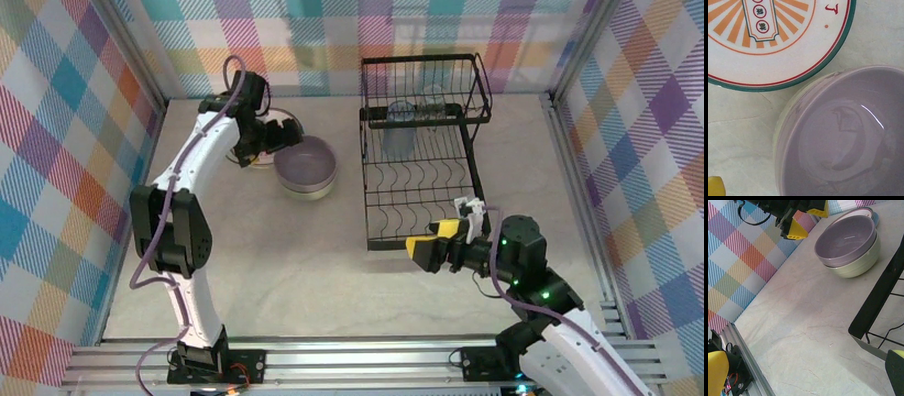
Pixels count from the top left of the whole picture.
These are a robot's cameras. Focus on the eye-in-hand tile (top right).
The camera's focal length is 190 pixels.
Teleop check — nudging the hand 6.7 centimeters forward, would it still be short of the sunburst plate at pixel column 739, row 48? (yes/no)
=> Yes
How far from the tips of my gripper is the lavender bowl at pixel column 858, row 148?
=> 13.4 centimeters
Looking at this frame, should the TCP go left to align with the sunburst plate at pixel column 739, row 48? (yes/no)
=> Yes
